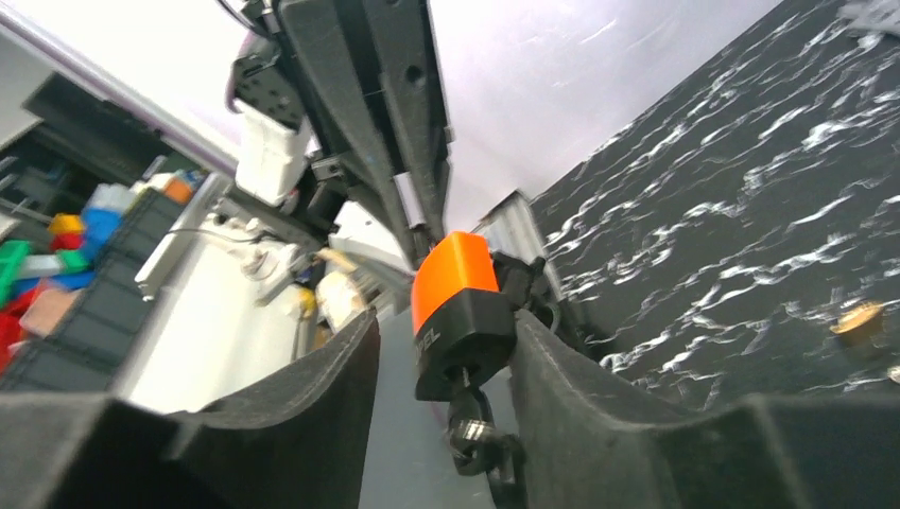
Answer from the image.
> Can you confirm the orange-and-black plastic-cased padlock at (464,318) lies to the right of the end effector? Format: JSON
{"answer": true}
